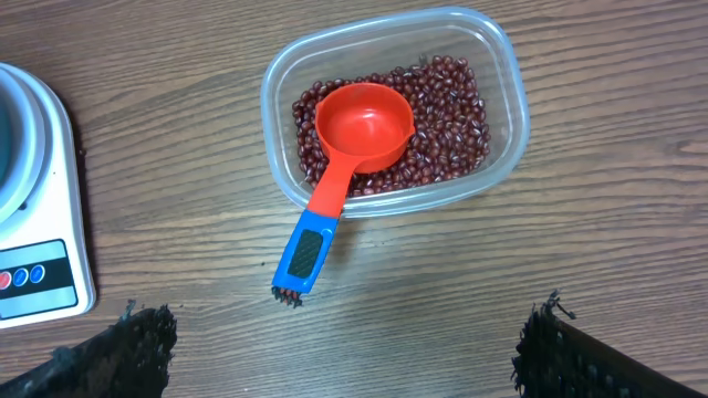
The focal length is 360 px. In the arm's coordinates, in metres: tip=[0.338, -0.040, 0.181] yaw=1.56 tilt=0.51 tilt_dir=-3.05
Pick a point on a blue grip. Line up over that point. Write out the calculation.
Blue grip: at (313, 233)
Spot straight below the gripper: (365, 260)
Gap right in the picture ~ -0.027 m
Gap up in the picture ~ 0.023 m
Picture right, in the arm's axes = (cos(yaw), sin(yaw)) = (cos(1.56), sin(1.56)) = (0.011, 1.000)
Picture up, in the arm's axes = (-sin(yaw), cos(yaw)) = (-1.000, 0.011)
Move = gap right * picture right + gap up * picture up = -0.027 * (0.011, 1.000) + 0.023 * (-1.000, 0.011) = (-0.023, -0.027) m
Target = tip + move = (0.338, -0.040) + (-0.023, -0.027) = (0.315, -0.067) m
Length of the move = sqrt((-0.023)**2 + (-0.027)**2) = 0.035 m
Lined up to begin with (within 0.02 m)? 0.035 >= 0.02, so no
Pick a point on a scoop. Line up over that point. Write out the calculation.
Scoop: at (365, 127)
Spot straight below the gripper: (365, 260)
Gap right in the picture ~ 0.000 m
Gap up in the picture ~ 0.098 m
Picture right, in the arm's axes = (cos(yaw), sin(yaw)) = (cos(1.56), sin(1.56)) = (0.011, 1.000)
Picture up, in the arm's axes = (-sin(yaw), cos(yaw)) = (-1.000, 0.011)
Move = gap right * picture right + gap up * picture up = 0.000 * (0.011, 1.000) + 0.098 * (-1.000, 0.011) = (-0.098, 0.001) m
Target = tip + move = (0.338, -0.040) + (-0.098, 0.001) = (0.240, -0.039) m
Length of the move = sqrt((-0.098)**2 + 0.001**2) = 0.098 m
Lined up to begin with (within 0.02 m)? 0.098 >= 0.02, so no
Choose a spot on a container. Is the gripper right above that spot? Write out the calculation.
Container: at (370, 45)
Spot straight below the gripper: (365, 260)
Gap right in the picture ~ 0.003 m
Gap up in the picture ~ 0.145 m
Picture right, in the arm's axes = (cos(yaw), sin(yaw)) = (cos(1.56), sin(1.56)) = (0.011, 1.000)
Picture up, in the arm's axes = (-sin(yaw), cos(yaw)) = (-1.000, 0.011)
Move = gap right * picture right + gap up * picture up = 0.003 * (0.011, 1.000) + 0.145 * (-1.000, 0.011) = (-0.145, 0.005) m
Target = tip + move = (0.338, -0.040) + (-0.145, 0.005) = (0.193, -0.035) m
Length of the move = sqrt((-0.145)**2 + 0.005**2) = 0.145 m
Lined up (within 0.02 m)? 0.145 >= 0.02, so no
